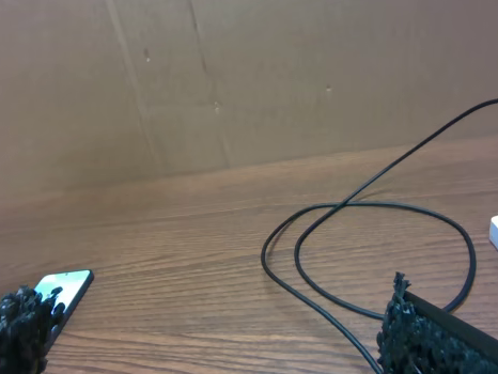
The phone at (75, 281) is to the right of the end effector, true? Answer: no
How far forward is the phone at (75, 281), measured from the fingertips along where the gripper points? Answer: 26.4 cm
